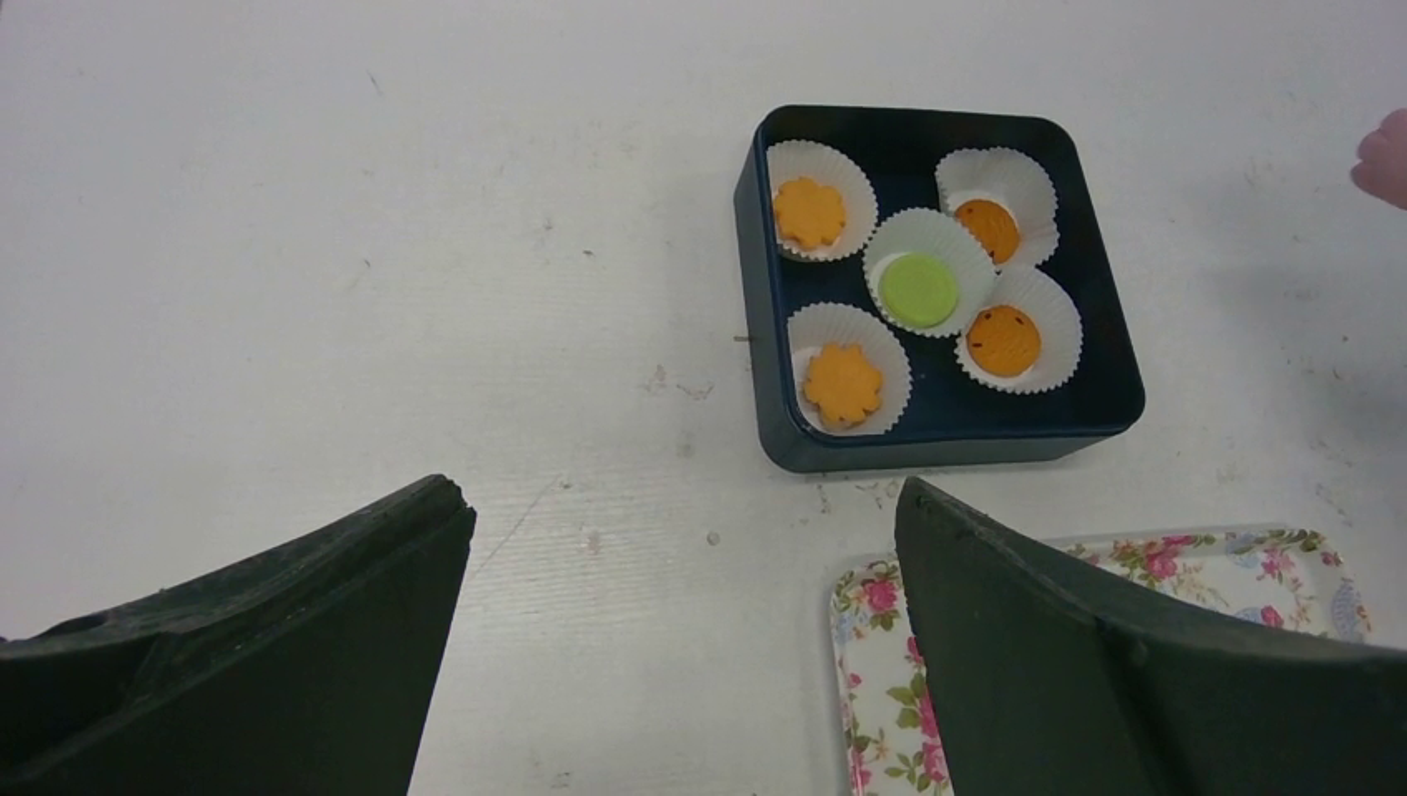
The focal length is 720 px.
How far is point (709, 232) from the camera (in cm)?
41.0
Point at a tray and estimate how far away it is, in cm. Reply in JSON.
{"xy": [1258, 572], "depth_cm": 39.1}
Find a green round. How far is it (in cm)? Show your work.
Position in the image: (916, 281)
Edge pixels: (891, 262), (946, 317)
Size in pixels = sqrt((946 - 891)**2 + (317 - 262)**2) = 78 px
Physical size ~ 4.4 cm
Depth = focal length * physical size / size in pixels = 720 * 4.4 / 78 = 40.6 cm
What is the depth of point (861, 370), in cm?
38.0
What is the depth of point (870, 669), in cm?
34.5
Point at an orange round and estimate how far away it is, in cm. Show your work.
Position in the image: (1004, 335)
Edge pixels: (975, 320), (1032, 362)
Size in pixels = sqrt((1032 - 975)**2 + (362 - 320)**2) = 71 px
Physical size ~ 4.0 cm
Depth = focal length * physical size / size in pixels = 720 * 4.0 / 71 = 40.6 cm
